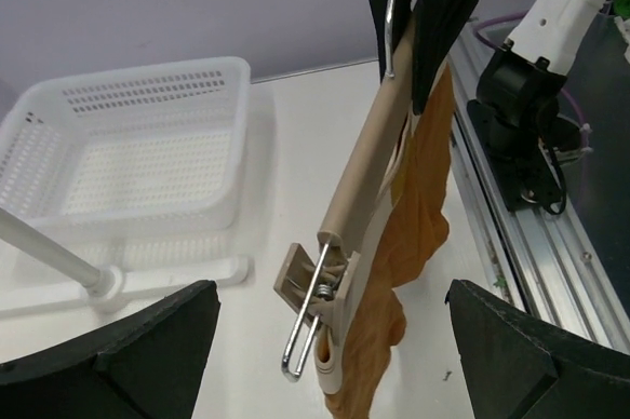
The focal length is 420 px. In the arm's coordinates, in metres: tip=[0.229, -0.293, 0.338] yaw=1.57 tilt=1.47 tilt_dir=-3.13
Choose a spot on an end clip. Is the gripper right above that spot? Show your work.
End clip: at (309, 297)
Going straight down, the gripper lands at: (340, 306)
Gap right in the picture ≈ -0.011 m
Gap up in the picture ≈ 0.002 m
Picture right, in the arm's axes = (cos(yaw), sin(yaw)) = (cos(1.57), sin(1.57)) = (0.001, 1.000)
Picture up, in the arm's axes = (-sin(yaw), cos(yaw)) = (-1.000, 0.001)
Move = gap right × picture right + gap up × picture up = -0.011 × (0.001, 1.000) + 0.002 × (-1.000, 0.001) = (-0.002, -0.011) m
New position = tip + move = (0.229, -0.293) + (-0.002, -0.011) = (0.227, -0.304) m
Length of the move = √((-0.002)² + (-0.011)²) = 0.011 m
Lined up (within 0.02 m)? 0.011 < 0.02, so yes
